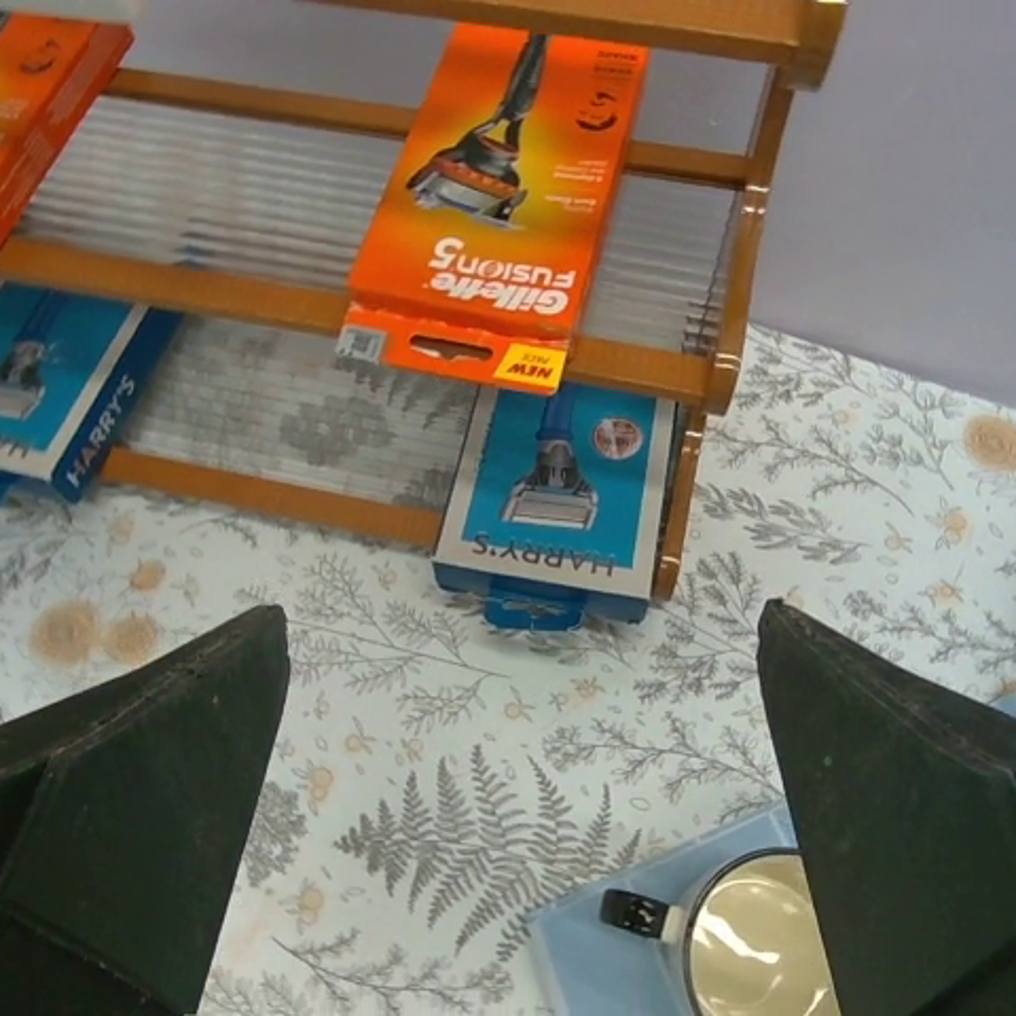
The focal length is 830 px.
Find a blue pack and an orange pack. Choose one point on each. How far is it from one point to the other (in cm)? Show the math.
Blue pack: pixel (24, 396), depth ≈ 48.2 cm
Orange pack: pixel (470, 276), depth ≈ 35.5 cm
Offset in the image plane ≈ 27.2 cm
Depth offset = 48.2 - 35.5 = 12.7 cm
Total distance = sqrt(offset in the image plane^2 + depth offset^2) = sqrt(27.2^2 + 12.7^2) = 30.0 cm
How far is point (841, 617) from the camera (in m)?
0.477
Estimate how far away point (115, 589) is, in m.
0.492
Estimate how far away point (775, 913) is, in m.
0.336
